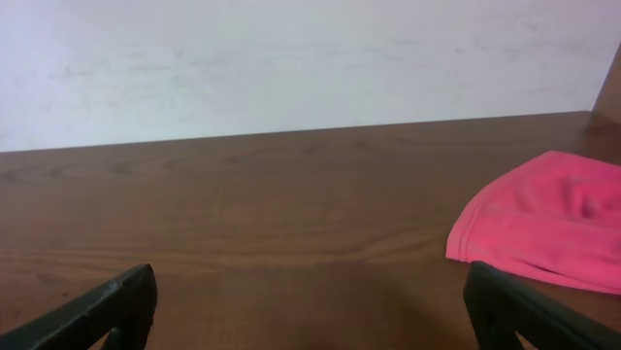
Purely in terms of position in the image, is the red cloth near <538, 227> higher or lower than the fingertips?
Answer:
higher
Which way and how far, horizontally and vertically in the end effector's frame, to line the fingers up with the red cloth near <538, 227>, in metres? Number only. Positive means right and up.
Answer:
[+0.246, -0.120]
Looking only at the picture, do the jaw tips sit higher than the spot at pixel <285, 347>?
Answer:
yes
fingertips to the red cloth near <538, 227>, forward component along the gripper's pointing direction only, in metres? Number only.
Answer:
0.211
